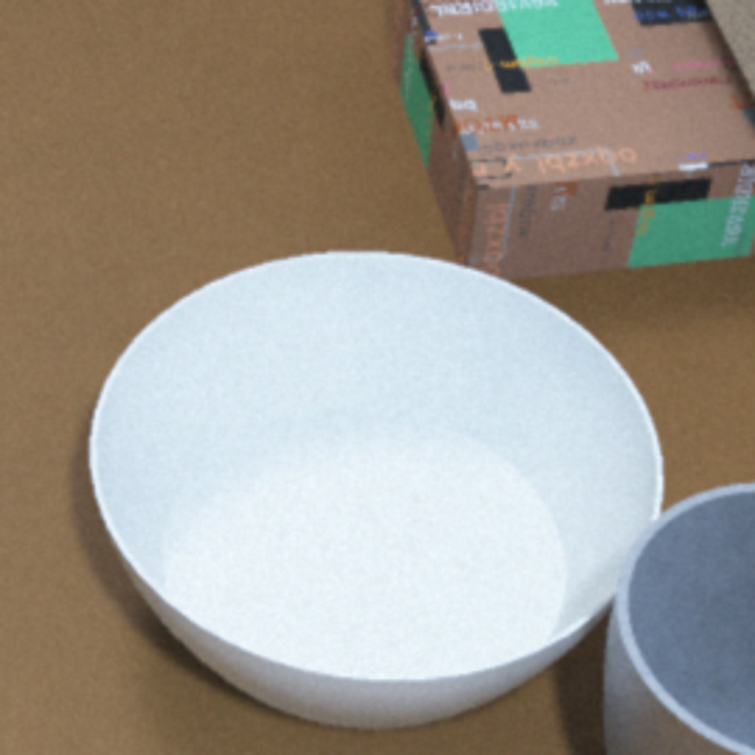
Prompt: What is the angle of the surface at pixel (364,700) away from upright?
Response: 18 deg

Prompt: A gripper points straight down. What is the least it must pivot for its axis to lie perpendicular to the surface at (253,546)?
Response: 0 deg

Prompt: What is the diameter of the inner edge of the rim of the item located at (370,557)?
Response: 5 inches

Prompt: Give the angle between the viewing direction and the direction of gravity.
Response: 44 deg

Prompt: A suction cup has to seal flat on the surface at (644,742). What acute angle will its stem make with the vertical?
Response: 86 deg

